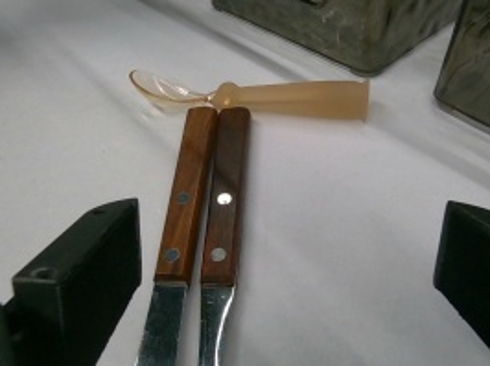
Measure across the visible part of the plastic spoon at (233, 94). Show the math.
Physical size ≈ 13.1 cm
Endpoints: (138, 91), (370, 100)
Apparent size = sqrt((370 - 138)^2 + (100 - 91)^2) = 232 px
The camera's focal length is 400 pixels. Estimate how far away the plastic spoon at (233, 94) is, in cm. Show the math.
Distance = focal length * physical size / apparent size = 400 * 13.1 / 232 = 22.6 cm
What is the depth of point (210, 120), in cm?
19.7
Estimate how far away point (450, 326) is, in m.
0.133
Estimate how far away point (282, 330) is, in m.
0.138
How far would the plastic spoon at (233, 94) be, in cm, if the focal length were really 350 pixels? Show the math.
Distance = focal length * physical size / apparent size = 350 * 13.1 / 232 = 19.8 cm
